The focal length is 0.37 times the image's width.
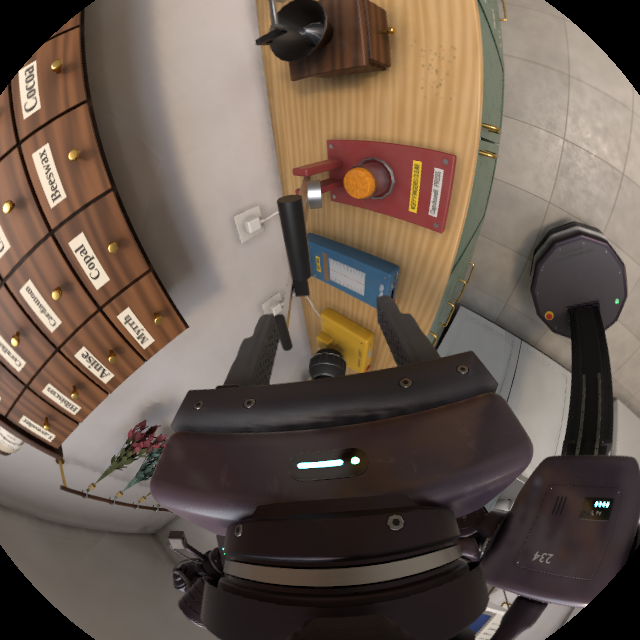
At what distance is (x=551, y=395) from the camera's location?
779 millimetres

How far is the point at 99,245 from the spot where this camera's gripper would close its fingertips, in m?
0.321

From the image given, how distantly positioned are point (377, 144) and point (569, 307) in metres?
1.052

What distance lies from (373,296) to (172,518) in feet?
5.633

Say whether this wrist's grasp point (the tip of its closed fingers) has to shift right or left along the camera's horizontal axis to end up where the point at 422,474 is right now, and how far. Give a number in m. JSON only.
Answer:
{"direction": "right", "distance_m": 0.018}

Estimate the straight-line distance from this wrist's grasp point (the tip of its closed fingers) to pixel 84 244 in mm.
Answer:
331

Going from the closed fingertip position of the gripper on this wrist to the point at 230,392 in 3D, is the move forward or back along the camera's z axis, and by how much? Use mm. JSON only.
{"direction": "back", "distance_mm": 86}

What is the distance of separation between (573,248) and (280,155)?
43.33 inches

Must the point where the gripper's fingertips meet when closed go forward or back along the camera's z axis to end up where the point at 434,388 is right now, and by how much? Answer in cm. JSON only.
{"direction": "back", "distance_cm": 10.0}

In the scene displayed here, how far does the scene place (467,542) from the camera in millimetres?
224

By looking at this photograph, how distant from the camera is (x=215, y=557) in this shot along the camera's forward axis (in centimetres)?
19.3

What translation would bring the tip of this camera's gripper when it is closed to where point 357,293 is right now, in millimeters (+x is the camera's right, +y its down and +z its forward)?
(91, -66, 430)

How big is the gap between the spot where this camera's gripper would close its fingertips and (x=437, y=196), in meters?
0.333

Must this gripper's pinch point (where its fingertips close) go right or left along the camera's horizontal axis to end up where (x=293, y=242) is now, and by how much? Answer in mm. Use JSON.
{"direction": "left", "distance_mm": 30}

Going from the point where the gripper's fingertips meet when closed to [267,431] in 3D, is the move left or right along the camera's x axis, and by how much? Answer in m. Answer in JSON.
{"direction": "left", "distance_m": 0.020}

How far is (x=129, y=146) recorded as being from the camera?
0.261 metres

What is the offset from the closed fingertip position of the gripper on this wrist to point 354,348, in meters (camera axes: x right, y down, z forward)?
(0.110, 0.096, 0.608)

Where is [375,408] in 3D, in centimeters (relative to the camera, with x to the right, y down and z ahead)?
(1.6, 2.5, 6.2)

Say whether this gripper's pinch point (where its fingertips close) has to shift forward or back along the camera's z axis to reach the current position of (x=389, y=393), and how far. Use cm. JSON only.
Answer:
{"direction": "back", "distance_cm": 9.8}

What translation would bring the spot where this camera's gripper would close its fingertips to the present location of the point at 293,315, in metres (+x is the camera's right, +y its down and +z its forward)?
(-0.112, -0.016, 0.788)
